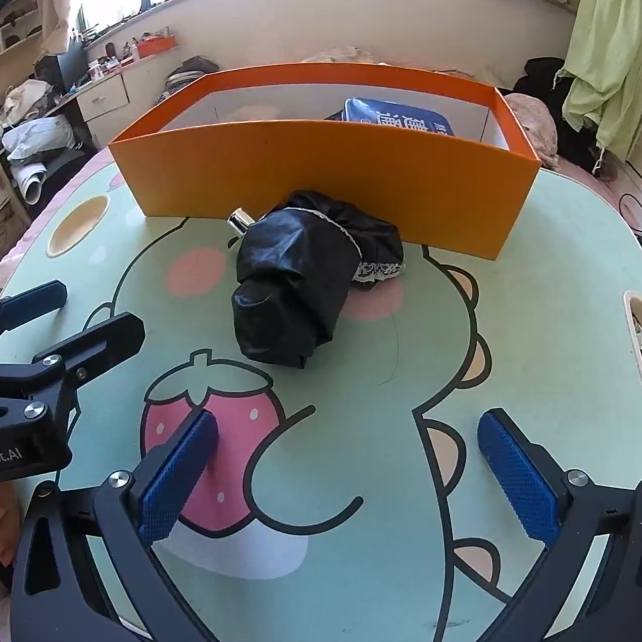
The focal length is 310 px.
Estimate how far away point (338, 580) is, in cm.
8.1
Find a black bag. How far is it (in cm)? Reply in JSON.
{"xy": [300, 257], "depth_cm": 9.7}
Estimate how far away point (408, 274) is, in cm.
15.6
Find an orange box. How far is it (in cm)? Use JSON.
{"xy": [185, 159], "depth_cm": 13.8}
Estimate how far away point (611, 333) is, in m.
0.140
